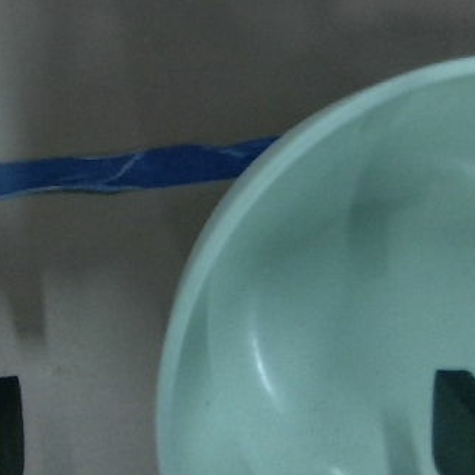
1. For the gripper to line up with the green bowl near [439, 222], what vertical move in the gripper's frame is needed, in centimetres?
Move 3.5 cm up.
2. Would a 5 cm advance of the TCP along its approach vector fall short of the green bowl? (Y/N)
N
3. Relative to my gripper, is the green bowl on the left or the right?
The green bowl? right.
